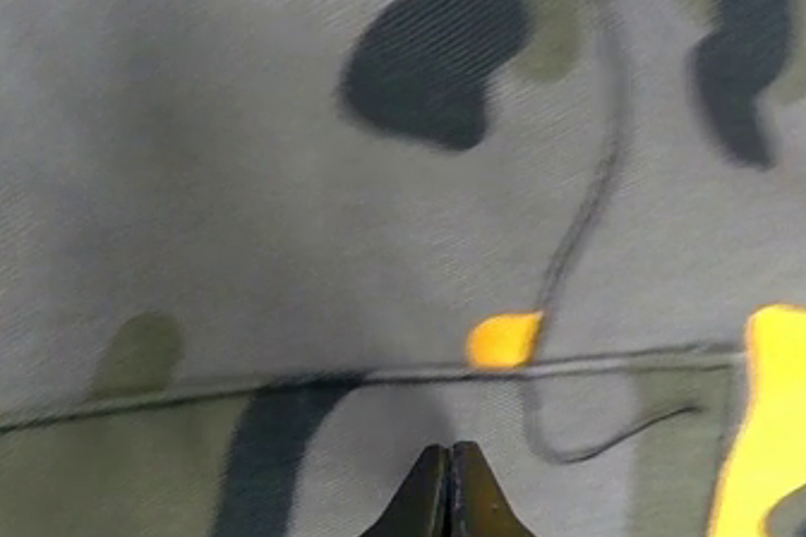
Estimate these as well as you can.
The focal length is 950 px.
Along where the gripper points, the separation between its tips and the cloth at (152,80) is 4.3 cm.
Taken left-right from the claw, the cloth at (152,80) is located 4.4 cm to the left.
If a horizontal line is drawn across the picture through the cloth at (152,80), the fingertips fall below it.
